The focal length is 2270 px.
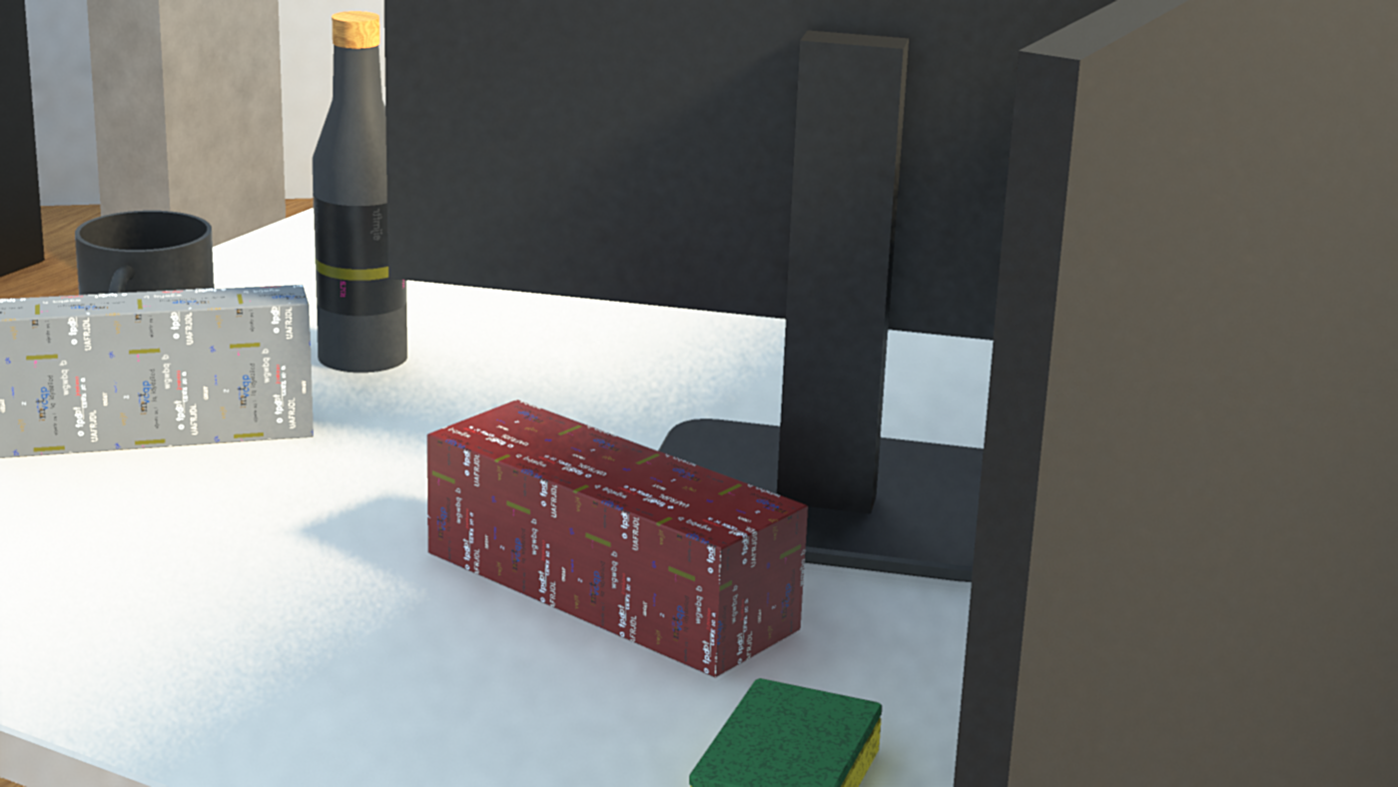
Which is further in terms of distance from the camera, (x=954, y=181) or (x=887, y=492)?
(x=887, y=492)

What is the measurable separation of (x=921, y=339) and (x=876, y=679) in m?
0.495

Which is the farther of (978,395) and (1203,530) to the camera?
(978,395)

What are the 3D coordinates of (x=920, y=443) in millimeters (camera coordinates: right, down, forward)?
(136, 31, 1394)

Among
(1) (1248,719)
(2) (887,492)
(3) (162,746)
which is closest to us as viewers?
(3) (162,746)

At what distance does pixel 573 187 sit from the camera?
128.9 centimetres

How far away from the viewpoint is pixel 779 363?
60.65 inches

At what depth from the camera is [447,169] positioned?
1301 mm

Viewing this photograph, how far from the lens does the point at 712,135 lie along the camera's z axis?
126.2 centimetres

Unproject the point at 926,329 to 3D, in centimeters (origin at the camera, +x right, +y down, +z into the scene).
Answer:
(12.8, -3.6, 127.8)

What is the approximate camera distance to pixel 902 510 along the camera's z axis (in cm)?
130.2

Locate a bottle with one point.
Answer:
(355, 213)

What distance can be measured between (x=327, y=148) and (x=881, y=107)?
16.23 inches

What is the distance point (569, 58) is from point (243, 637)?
365mm

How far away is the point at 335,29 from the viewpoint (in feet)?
4.697

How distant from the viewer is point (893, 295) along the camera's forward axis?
4.181 ft

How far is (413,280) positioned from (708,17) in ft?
0.786

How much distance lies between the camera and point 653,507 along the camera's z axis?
114.7 centimetres
